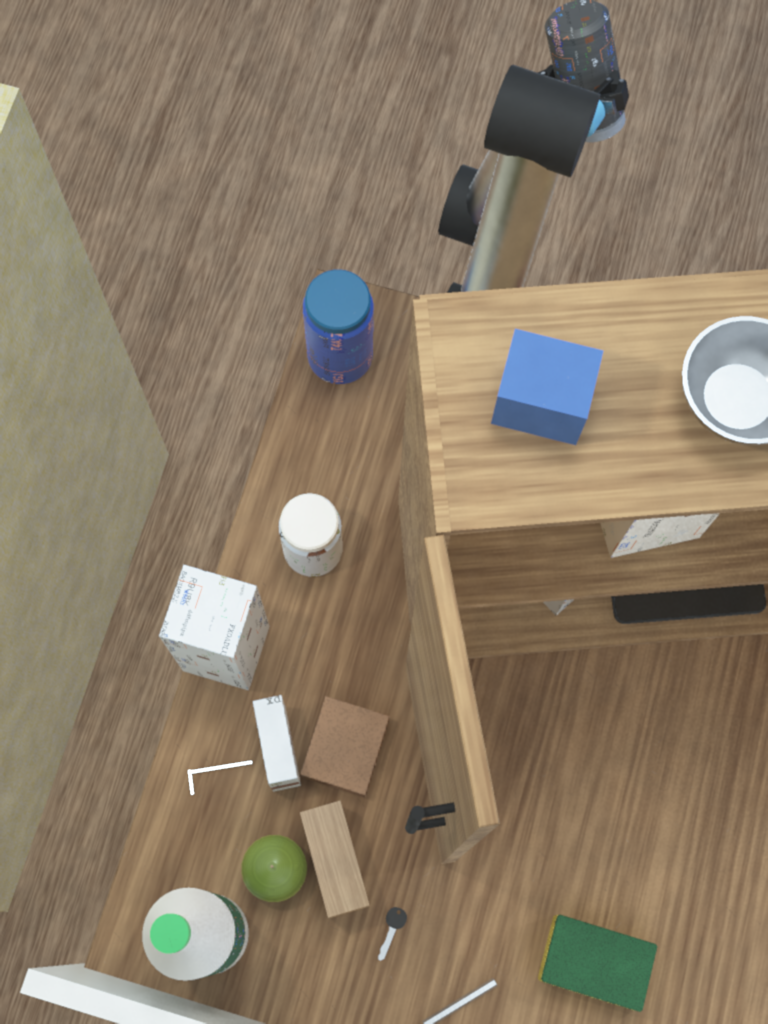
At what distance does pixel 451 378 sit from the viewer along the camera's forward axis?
3.387ft

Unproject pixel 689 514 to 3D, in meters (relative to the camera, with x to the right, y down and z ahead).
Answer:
(0.216, 0.002, 1.013)

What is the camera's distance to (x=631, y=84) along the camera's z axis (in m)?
2.75

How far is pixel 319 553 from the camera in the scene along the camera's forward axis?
4.657ft

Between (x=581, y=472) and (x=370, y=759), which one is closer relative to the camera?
(x=581, y=472)

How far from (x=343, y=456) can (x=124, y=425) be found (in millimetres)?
731

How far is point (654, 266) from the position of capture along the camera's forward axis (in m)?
2.64

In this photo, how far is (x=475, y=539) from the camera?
1253 millimetres

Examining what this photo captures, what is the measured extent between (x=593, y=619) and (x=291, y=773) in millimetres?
354

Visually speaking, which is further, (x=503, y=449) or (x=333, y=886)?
(x=333, y=886)

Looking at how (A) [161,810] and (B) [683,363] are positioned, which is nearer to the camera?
(B) [683,363]

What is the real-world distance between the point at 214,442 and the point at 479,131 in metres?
0.79

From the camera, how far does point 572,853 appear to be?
1427 millimetres

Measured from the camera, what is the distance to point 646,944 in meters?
1.37

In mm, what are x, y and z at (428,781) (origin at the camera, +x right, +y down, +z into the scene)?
(44, 264, 1405)

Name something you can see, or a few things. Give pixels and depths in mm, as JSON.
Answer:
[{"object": "jar", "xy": [584, 53], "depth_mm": 1498}, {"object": "sponge", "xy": [597, 962], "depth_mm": 1365}]

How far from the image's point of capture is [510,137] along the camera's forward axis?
121.0 centimetres

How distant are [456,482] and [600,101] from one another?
65.8 cm
